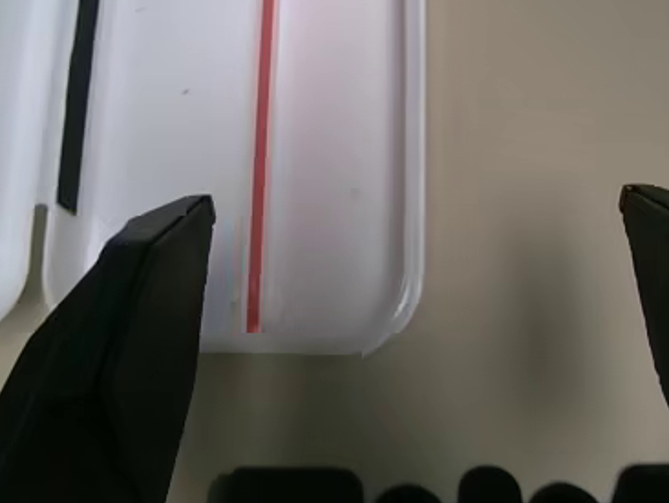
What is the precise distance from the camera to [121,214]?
0.17 metres

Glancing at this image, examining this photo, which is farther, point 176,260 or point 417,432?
point 417,432

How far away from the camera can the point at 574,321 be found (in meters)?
0.16

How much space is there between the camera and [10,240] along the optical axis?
161 millimetres

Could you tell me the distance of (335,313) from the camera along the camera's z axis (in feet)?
0.54

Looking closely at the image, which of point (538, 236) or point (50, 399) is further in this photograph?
point (538, 236)

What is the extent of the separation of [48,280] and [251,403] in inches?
2.12

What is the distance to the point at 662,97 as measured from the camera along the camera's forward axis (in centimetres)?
16.6

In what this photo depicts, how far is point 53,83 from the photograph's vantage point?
172mm

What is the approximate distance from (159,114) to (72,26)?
1.24 inches

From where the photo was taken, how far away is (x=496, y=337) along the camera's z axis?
161 mm

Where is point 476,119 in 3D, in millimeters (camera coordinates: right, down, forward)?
(34, -32, 170)

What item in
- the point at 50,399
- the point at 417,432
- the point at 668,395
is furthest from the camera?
the point at 417,432

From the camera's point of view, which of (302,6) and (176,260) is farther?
(302,6)

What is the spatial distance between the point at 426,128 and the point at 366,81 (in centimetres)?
1.9

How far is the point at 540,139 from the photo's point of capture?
0.17 meters

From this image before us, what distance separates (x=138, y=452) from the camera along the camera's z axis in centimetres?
9.0

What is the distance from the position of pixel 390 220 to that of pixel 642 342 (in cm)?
6.1

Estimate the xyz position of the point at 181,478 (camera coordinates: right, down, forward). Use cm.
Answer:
(-3.3, 4.9, 16.3)

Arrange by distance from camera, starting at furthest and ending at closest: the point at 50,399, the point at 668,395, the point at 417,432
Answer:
1. the point at 417,432
2. the point at 668,395
3. the point at 50,399

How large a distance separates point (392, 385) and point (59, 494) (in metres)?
0.09

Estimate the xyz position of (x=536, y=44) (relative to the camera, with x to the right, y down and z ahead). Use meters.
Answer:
(0.050, -0.051, 0.172)

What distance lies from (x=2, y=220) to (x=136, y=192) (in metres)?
0.03
